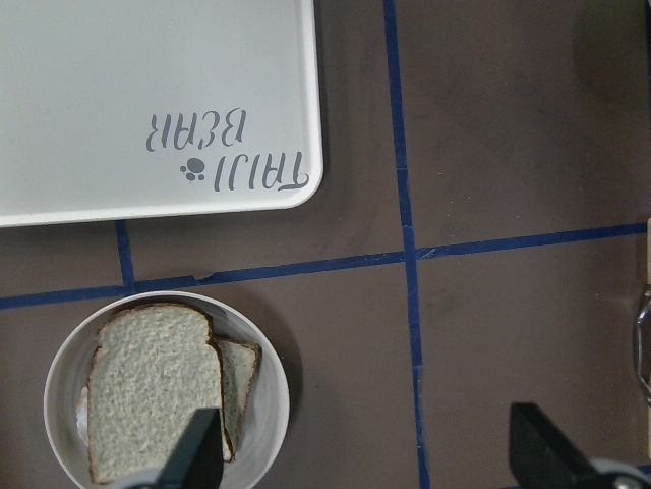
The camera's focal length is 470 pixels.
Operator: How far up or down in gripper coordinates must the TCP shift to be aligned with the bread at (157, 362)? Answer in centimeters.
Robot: down: 6.1
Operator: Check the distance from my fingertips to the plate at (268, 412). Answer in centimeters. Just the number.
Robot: 28.5
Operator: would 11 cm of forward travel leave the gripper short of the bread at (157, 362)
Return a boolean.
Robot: True
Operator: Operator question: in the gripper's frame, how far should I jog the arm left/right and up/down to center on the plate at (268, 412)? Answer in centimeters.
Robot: left: 6.6, down: 12.0
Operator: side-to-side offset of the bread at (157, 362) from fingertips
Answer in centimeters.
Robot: left: 15.0
